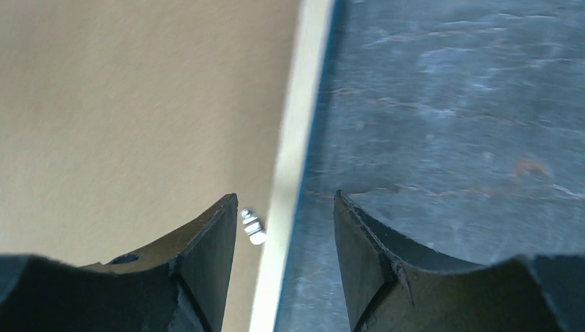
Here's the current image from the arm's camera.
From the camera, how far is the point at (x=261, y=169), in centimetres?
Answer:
~19.2 cm
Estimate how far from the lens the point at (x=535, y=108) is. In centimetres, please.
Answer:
~16.6 cm
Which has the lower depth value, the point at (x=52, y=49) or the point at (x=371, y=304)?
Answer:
The point at (x=371, y=304)
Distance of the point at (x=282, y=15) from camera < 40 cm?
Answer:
Yes
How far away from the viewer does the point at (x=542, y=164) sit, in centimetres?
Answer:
~17.0 cm
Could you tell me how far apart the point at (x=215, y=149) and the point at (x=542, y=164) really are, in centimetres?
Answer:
~18.6 cm
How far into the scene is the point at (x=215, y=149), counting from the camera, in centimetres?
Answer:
~19.5 cm
